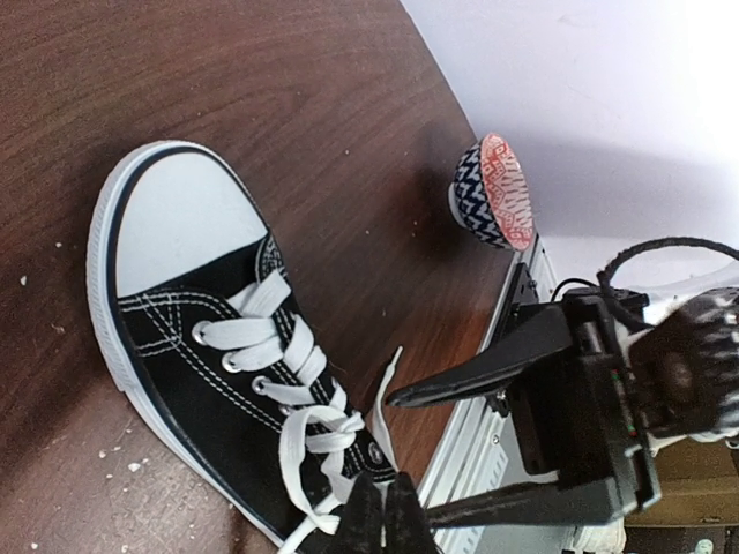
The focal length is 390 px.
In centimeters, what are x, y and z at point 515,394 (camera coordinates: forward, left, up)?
(18.5, -6.9, -5.3)

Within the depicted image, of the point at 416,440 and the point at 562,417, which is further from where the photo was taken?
the point at 416,440

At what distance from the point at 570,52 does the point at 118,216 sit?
490mm

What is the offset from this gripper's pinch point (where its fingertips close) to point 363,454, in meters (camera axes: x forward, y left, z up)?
(0.057, 0.008, -0.015)

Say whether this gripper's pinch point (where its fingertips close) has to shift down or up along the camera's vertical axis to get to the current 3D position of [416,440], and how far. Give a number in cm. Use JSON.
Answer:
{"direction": "down", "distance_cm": 6.2}

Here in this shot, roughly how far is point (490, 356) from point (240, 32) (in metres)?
0.24

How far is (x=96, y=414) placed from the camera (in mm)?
126

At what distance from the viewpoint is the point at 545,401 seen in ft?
0.56

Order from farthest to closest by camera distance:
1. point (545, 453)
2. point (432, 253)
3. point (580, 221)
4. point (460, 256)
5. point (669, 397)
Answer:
1. point (580, 221)
2. point (460, 256)
3. point (432, 253)
4. point (545, 453)
5. point (669, 397)

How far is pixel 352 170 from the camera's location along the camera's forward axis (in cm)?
26.8

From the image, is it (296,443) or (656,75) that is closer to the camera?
(296,443)

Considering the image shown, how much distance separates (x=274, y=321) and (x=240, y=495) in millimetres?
78

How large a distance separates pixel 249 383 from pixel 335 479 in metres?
0.05

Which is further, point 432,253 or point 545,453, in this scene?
point 432,253

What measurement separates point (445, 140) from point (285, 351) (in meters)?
0.31

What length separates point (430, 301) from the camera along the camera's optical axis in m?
0.32

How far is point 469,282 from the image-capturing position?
37.4 cm

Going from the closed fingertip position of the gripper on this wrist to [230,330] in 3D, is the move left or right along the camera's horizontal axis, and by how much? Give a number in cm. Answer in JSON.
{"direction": "left", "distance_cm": 5.7}

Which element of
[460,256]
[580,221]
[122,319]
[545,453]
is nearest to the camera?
[122,319]

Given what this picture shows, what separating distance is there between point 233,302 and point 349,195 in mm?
142

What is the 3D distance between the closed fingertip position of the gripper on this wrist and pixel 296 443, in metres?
0.05

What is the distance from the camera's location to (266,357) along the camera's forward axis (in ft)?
0.48

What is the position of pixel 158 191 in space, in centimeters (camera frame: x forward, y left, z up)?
(12.6, 8.2, 3.6)

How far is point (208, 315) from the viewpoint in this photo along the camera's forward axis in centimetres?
13.6

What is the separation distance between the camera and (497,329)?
401 millimetres

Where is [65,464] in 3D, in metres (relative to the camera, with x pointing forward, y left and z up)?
(0.111, 0.127, -0.071)

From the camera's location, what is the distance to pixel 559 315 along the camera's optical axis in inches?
5.93
